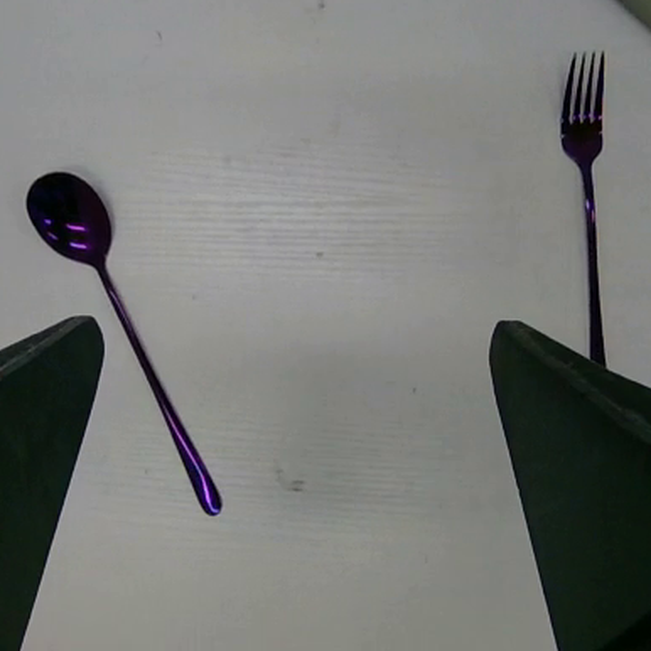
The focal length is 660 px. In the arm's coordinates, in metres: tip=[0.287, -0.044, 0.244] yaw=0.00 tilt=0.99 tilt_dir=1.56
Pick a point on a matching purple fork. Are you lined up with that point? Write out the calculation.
Matching purple fork: pixel (587, 204)
Where the gripper would land, going straight down: (302, 329)
Offset right in the image ≈ 0.160 m
Offset up in the image ≈ 0.071 m
Image right, in the arm's axes = (cos(yaw), sin(yaw)) = (cos(0.00), sin(0.00)) = (1.000, 0.000)
Image up, in the arm's axes = (-sin(yaw), cos(yaw)) = (0.000, 1.000)
Move = offset right · image right + offset up · image up = 0.160 · (1.000, 0.000) + 0.071 · (0.000, 1.000) = (0.160, 0.071) m
New position = tip + move = (0.287, -0.044) + (0.160, 0.071) = (0.447, 0.027) m
Distance to move = √(0.160² + 0.071²) = 0.175 m
Lined up (within 0.02 m)? 0.175 ≥ 0.02, so no
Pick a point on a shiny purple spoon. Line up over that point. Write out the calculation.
Shiny purple spoon: pixel (125, 322)
Where the gripper would land, going straight down: (302, 329)
Offset right in the image ≈ -0.099 m
Offset up in the image ≈ 0.002 m
Image right, in the arm's axes = (cos(yaw), sin(yaw)) = (cos(0.00), sin(0.00)) = (1.000, 0.000)
Image up, in the arm's axes = (-sin(yaw), cos(yaw)) = (0.000, 1.000)
Move = offset right · image right + offset up · image up = -0.099 · (1.000, 0.000) + 0.002 · (0.000, 1.000) = (-0.099, 0.002) m
New position = tip + move = (0.287, -0.044) + (-0.099, 0.002) = (0.188, -0.042) m
Distance to move = √((-0.099)² + 0.002²) = 0.099 m
Lined up before moving (within 0.02 m)? 0.099 ≥ 0.02, so no
